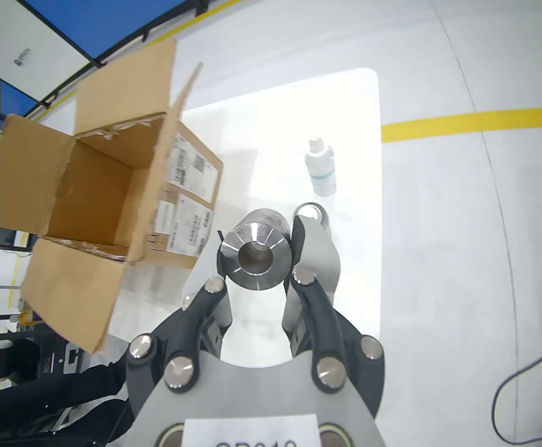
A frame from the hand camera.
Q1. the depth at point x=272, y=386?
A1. about 55 mm

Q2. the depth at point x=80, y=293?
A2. about 271 mm

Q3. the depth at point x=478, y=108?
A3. about 794 mm

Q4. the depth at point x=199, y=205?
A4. about 392 mm

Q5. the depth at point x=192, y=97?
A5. about 1495 mm

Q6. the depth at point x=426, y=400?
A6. about 637 mm

